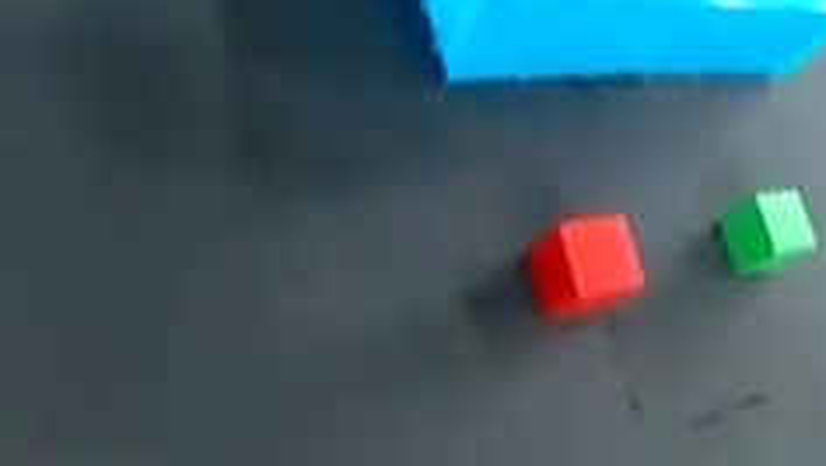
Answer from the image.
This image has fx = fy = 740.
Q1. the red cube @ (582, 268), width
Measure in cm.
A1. Approx. 4.1 centimeters.

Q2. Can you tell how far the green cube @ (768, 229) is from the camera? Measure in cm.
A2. Approx. 30.1 centimeters.

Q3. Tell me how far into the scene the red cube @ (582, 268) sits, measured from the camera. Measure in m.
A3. Approx. 0.266 meters.

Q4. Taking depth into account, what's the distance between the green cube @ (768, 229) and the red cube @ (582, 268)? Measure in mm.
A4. Approx. 100 millimeters.

